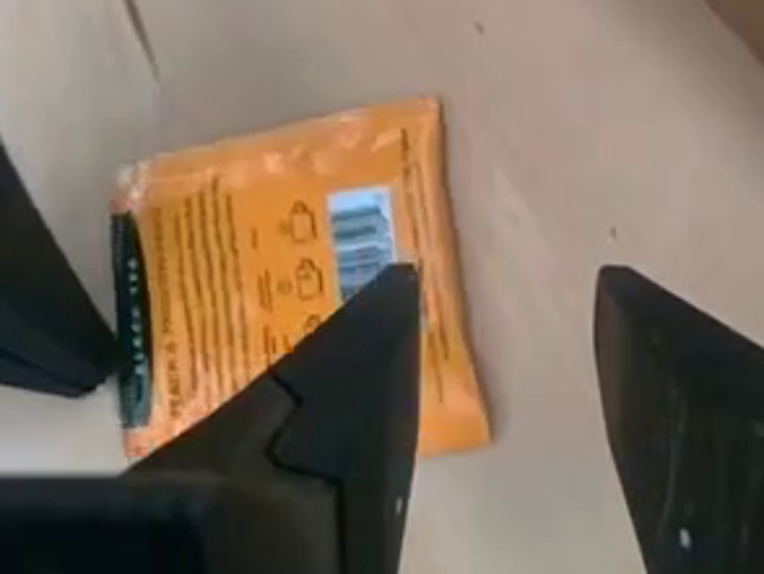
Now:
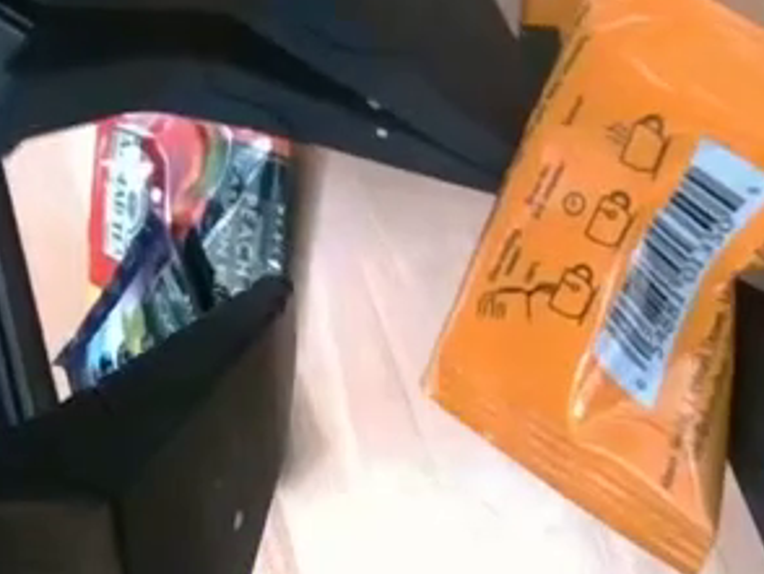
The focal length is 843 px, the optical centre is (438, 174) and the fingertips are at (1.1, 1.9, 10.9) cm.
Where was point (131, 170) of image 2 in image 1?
out of view
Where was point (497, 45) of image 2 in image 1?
[65, 281]
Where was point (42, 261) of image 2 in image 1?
out of view
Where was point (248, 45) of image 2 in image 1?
out of view
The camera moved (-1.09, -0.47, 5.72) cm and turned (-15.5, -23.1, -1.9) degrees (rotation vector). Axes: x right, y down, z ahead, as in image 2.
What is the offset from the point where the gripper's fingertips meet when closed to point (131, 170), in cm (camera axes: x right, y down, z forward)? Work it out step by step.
Match in image 1: out of view, so can't triangulate
Depth ≈ 21.0 cm
Right of the camera = (x − centre x) × depth / focal length = (131 − 438) × 21.0 / 843 = -7.6 cm
Down from the camera = (y − centre y) × depth / focal length = (170 − 174) × 21.0 / 843 = -0.1 cm
Offset = (right, down, depth) − fingertips = (-7.6, -0.1, 21.0) − (1.1, 1.9, 10.9) = (-8.7, -2.0, 10.1) cm
Between the fingers? no
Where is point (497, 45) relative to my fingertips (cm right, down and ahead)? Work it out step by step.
Match in image 1: (65, 281)
Lens distortion: small
With the camera's turn undone = (65, 281) rotated by (15.5, 23.1, 1.9) degrees = (428, 43)
Disparity in x = 428 − 497 = -69 px
Pixels from centre = 428 − 438 = -10 px
Depth = (focal length × move right − pixels from centre × move ahead) / disparity = (843 × (-1.09) − (-10) × 5.72) / (-69) = (-918.87 − (-57.2)) / (-69) = -861.67 / (-69) = 12.5 cm
Right of the camera = (x − centre x) × depth / focal length = (497 − 438) × 12.5 / 843 = 0.9 cm
Down from the camera = (y − centre y) × depth / focal length = (45 − 174) × 12.5 / 843 = -1.9 cm
Offset = (right, down, depth) − fingertips = (0.9, -1.9, 12.5) − (1.1, 1.9, 10.9) = (-0.2, -3.8, 1.6) cm
Between the fingers? no
